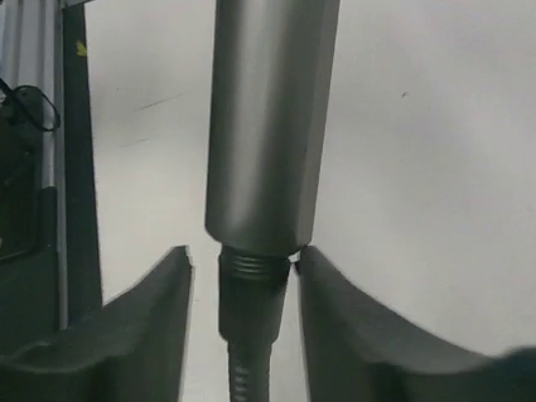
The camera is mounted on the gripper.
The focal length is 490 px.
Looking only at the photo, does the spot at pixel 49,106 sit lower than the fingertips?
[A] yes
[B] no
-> B
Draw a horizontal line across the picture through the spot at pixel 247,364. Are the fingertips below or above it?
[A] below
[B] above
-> B
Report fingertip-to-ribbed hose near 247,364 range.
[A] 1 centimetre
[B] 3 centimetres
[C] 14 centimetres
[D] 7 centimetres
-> B
